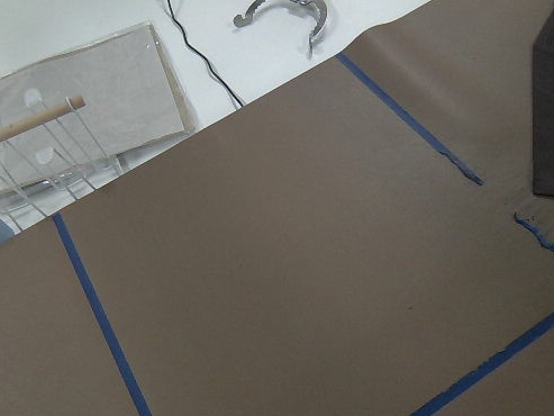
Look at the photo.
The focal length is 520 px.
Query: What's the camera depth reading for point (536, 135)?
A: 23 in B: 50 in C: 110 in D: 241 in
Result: A
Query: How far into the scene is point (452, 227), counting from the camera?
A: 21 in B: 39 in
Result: A
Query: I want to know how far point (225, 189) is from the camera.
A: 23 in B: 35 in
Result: A
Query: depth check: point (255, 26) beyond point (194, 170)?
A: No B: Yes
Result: B
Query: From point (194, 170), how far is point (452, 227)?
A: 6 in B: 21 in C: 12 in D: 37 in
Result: C
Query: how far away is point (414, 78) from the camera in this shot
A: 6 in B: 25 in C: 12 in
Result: B
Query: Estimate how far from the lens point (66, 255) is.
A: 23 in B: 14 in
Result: A
